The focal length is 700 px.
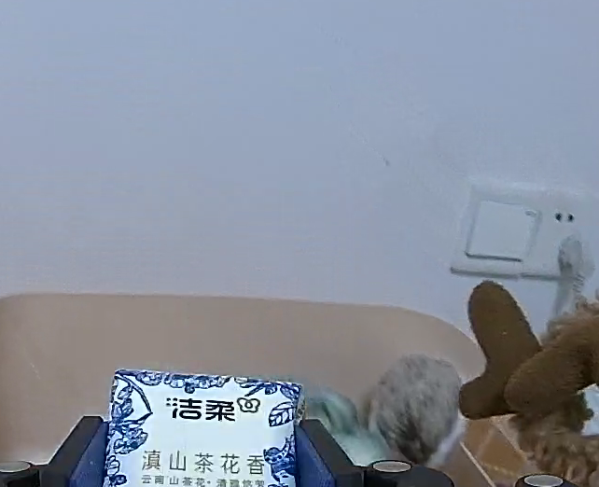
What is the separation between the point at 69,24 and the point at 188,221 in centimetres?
17.3

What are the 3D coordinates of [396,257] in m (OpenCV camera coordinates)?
(0.084, 0.012, 0.604)

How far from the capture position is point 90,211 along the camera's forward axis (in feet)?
1.628

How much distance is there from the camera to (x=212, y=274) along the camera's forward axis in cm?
55.0

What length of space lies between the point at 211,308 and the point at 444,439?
0.156 meters

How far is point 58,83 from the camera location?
1.489ft

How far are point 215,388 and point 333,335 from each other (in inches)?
11.55

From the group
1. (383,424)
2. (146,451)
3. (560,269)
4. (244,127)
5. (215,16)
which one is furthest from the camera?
(560,269)

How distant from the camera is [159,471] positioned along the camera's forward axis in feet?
0.436

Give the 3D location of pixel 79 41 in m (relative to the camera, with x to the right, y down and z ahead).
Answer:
(-0.148, -0.141, 0.449)

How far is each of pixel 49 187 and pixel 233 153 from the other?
13.9cm

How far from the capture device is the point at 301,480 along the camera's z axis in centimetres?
13.3

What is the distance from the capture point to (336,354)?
44.3 cm

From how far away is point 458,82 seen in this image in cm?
56.2

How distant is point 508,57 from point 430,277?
0.208 meters

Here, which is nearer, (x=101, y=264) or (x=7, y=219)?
(x=7, y=219)

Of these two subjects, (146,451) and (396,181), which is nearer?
(146,451)

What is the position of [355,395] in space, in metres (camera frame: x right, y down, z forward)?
(0.039, 0.100, 0.455)

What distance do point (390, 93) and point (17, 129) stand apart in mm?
286

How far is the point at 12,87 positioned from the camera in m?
0.444

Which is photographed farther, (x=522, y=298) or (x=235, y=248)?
(x=522, y=298)

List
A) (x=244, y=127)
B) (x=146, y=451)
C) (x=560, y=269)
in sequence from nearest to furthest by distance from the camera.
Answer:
(x=146, y=451) < (x=244, y=127) < (x=560, y=269)

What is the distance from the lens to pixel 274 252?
561mm
